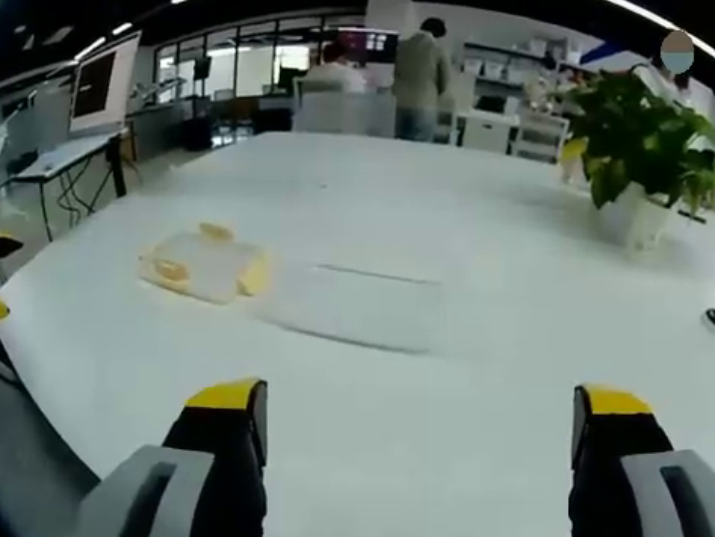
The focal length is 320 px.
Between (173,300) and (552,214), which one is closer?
(173,300)

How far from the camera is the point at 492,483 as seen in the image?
0.545 ft

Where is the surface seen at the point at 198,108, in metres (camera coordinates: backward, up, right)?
(-4.467, 2.597, -2.809)

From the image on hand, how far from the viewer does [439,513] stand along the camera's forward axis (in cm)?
15.4

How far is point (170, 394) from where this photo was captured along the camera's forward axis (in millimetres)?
223

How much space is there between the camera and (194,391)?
23.0 cm

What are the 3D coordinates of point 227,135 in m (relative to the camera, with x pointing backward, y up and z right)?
(-4.645, 2.106, -2.212)

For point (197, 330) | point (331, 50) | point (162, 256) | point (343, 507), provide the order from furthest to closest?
point (331, 50), point (162, 256), point (197, 330), point (343, 507)

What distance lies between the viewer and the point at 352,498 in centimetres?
16.6

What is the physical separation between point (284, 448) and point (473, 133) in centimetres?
302.3

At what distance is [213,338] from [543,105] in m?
4.536

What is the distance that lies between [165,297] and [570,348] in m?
0.444

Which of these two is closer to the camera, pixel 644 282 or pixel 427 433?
pixel 427 433

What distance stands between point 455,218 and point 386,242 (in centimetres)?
15.4

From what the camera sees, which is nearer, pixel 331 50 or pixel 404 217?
pixel 404 217

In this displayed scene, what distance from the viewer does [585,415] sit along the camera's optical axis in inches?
2.77

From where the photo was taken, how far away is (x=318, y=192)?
0.600 m

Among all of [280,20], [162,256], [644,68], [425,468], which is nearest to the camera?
[425,468]

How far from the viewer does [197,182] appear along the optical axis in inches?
26.28

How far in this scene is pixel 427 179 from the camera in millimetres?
696

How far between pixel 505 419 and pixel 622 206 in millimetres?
454

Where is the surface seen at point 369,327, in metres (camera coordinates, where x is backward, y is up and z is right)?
(-0.302, -0.056, 0.011)

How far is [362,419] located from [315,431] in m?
0.036
